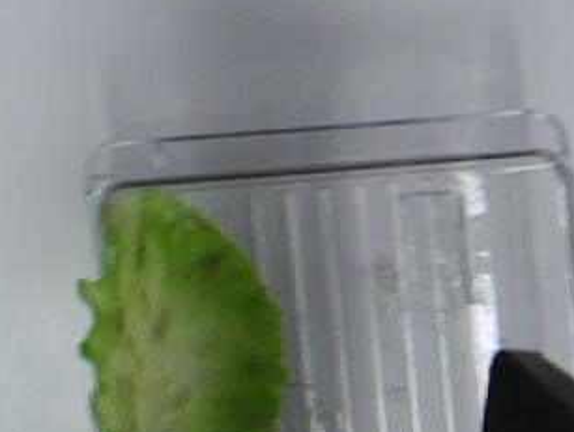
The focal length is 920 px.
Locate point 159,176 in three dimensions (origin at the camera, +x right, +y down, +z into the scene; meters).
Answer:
(-0.041, -0.013, 0.293)

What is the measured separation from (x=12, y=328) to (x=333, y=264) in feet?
0.346

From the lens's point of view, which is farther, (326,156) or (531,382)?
(326,156)

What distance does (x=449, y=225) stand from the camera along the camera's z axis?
30.8 cm

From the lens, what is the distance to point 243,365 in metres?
0.298

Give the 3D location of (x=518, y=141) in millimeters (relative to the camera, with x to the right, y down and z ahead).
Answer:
(76, -25, 310)

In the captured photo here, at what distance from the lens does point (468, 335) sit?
311mm

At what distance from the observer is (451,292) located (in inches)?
12.19

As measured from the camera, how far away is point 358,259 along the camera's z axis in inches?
11.99

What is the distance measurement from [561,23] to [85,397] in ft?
0.647

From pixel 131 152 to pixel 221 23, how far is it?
0.051 metres

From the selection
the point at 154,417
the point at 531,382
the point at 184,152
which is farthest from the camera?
the point at 184,152

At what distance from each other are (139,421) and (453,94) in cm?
14.5

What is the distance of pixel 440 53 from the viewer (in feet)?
0.999

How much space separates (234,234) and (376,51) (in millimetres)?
75

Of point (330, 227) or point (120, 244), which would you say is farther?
point (330, 227)

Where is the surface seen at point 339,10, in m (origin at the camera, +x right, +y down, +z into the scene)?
(0.017, -0.067, 0.299)

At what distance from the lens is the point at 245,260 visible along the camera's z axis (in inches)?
11.71

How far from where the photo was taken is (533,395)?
0.108m

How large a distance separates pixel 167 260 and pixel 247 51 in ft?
0.238

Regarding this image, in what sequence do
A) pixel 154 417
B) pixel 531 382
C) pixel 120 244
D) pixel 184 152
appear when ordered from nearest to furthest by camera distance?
pixel 531 382
pixel 120 244
pixel 154 417
pixel 184 152

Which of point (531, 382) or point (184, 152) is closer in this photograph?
point (531, 382)

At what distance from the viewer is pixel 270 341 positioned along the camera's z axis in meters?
0.299
